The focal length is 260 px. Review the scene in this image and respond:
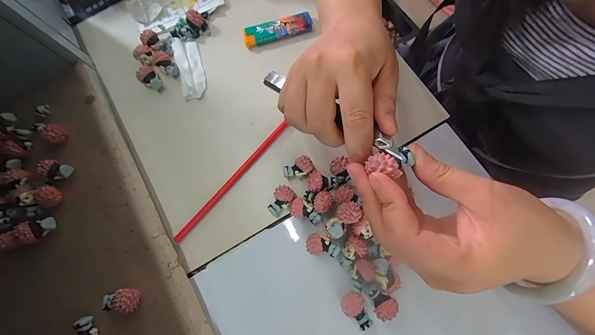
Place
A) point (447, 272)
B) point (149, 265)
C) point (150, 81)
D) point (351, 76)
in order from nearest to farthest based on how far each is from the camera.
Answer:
1. point (447, 272)
2. point (351, 76)
3. point (149, 265)
4. point (150, 81)

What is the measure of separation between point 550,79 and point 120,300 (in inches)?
15.58

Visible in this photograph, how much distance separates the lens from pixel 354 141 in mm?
154

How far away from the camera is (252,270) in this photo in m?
0.242

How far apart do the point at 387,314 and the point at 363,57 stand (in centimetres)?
19.5

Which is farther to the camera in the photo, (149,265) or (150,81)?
(150,81)

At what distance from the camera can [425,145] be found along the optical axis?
26.7cm

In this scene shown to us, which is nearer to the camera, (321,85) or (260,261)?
(321,85)

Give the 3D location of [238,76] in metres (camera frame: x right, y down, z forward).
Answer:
(-0.067, -0.104, 0.291)

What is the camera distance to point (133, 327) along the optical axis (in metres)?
0.220

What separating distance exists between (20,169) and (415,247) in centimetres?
35.3

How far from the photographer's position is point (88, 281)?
23.0 centimetres

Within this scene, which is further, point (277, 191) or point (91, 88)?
point (91, 88)

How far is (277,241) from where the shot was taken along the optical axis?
246 mm

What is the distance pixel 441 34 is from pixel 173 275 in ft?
1.727

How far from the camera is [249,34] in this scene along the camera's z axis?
0.943 feet

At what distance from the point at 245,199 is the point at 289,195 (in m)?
0.048

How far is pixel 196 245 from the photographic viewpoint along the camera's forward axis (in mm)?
245

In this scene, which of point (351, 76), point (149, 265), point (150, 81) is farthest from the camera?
point (150, 81)

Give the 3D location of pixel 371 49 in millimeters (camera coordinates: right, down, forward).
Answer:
(47, -75, 162)

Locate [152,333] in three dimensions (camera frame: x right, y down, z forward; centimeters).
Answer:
(-12.4, 14.1, 21.8)

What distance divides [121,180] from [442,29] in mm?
531

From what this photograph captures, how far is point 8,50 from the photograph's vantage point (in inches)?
9.49
